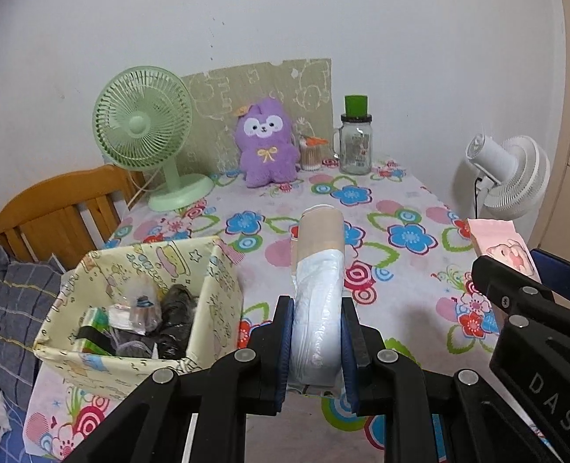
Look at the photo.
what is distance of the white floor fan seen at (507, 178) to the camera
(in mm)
582 mm
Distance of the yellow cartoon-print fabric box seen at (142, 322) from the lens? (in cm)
20.7 cm
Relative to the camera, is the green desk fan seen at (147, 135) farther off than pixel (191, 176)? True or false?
false
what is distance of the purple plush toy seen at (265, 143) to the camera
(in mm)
580 mm
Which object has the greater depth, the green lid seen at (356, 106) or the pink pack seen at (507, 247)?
the green lid
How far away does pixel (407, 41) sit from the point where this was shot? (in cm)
54.9 cm
